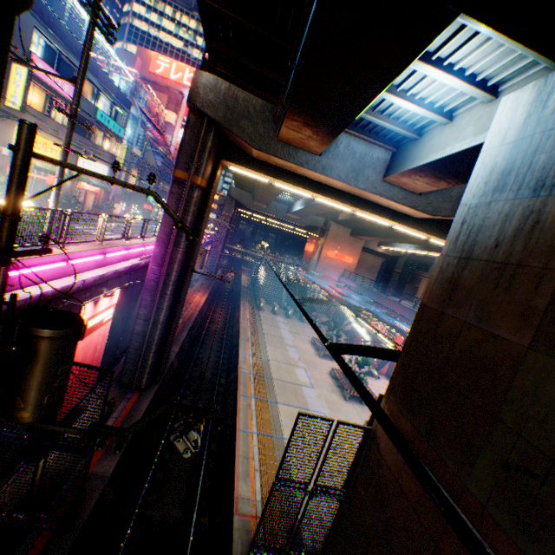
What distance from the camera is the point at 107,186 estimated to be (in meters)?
30.4

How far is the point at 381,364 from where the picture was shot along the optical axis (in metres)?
26.4

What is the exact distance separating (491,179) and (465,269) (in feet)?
7.86

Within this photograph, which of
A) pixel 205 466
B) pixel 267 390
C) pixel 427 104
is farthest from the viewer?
pixel 267 390

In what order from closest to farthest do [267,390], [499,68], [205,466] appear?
1. [499,68]
2. [205,466]
3. [267,390]

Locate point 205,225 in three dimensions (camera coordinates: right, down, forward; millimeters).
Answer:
(-3924, -2830, 15219)

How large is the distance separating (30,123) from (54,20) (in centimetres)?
2319

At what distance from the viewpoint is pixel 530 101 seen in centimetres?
669

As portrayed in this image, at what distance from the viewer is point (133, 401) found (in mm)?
13500

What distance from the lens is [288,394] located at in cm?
1858

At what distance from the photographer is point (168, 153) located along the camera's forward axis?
56062 mm

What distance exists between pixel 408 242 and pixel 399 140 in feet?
69.9

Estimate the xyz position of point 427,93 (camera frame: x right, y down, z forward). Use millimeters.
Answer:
(4860, -5987, 9016)

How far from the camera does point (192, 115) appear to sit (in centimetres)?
1250

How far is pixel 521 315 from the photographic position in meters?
5.45

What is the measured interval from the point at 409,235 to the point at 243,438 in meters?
25.6

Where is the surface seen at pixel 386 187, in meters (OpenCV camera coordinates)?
(5.33, -4.39, 13.58)

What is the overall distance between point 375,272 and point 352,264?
6.60 meters

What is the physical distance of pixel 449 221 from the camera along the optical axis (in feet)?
51.8

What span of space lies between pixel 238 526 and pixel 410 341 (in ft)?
27.7

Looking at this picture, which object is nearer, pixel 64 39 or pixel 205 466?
pixel 205 466

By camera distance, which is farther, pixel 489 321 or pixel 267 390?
pixel 267 390

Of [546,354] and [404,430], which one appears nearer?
[546,354]
